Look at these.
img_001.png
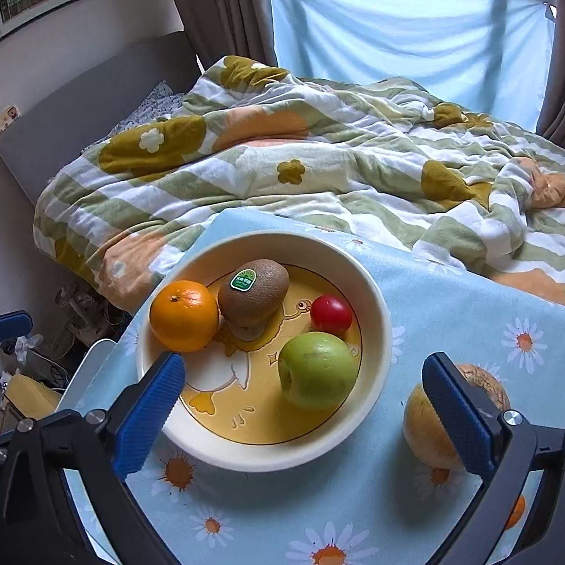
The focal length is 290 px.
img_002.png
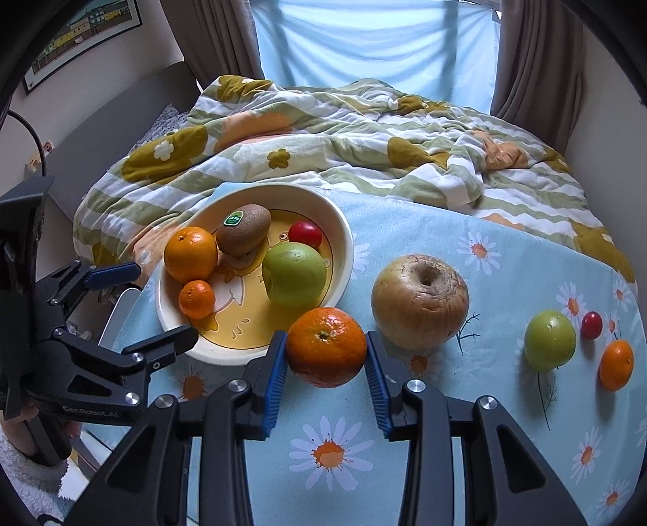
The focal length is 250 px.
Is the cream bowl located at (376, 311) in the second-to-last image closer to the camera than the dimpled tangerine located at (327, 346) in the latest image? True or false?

false

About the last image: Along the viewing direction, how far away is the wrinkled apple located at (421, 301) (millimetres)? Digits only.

145

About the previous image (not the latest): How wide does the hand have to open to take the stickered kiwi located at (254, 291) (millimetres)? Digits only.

61

